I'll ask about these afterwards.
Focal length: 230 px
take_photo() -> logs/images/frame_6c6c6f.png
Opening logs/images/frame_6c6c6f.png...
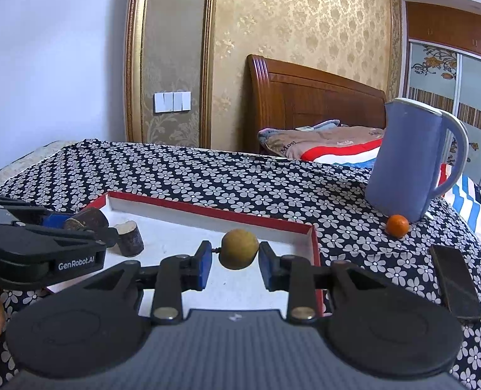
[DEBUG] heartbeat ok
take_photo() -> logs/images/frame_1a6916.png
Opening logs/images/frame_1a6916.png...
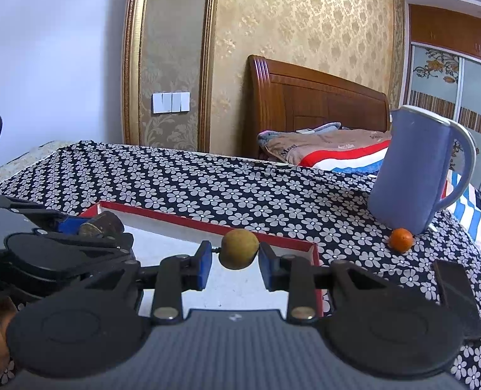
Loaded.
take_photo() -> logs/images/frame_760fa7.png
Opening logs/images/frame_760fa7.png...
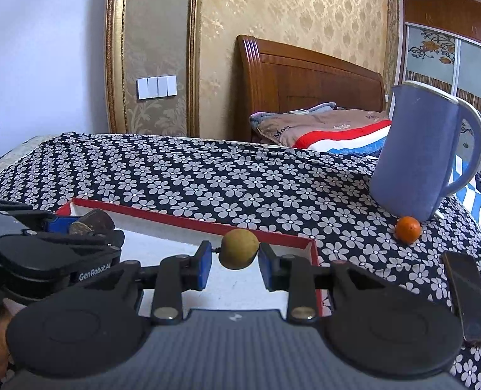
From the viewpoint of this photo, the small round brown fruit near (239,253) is 13.7 centimeters away.
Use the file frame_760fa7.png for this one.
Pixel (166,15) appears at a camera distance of 73.4 centimeters.
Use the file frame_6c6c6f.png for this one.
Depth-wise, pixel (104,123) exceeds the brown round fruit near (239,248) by 78.9 centimeters.
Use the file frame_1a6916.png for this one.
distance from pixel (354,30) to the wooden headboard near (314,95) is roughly 89.3 centimeters
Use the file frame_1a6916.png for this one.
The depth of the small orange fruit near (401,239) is 31.7 centimeters.
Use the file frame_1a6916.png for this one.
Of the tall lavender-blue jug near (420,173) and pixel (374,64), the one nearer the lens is the tall lavender-blue jug near (420,173).
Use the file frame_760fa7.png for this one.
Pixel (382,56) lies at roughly 186.5 centimeters from the camera.
